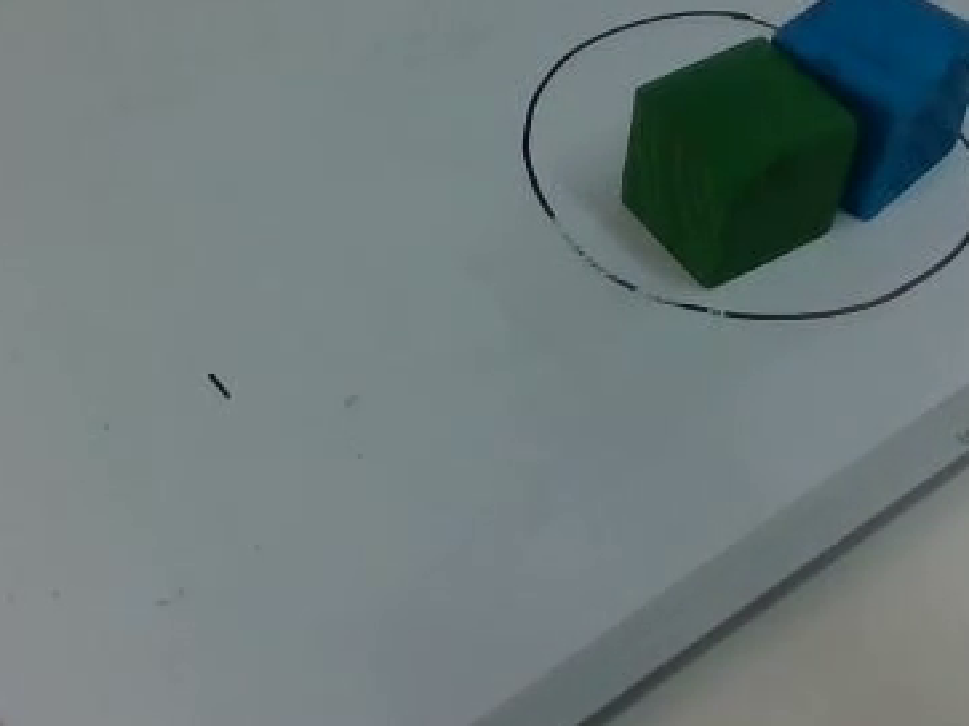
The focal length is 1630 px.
What depth does the camera see the drawn circle at?
=> 527 millimeters
Could you work out the distance between the drawn circle located at (874, 260) and the green cube located at (743, 145)?
=> 70 millimeters
Work out how far the green cube located at (743, 145) is from the camera's viewpoint.
=> 488 millimeters
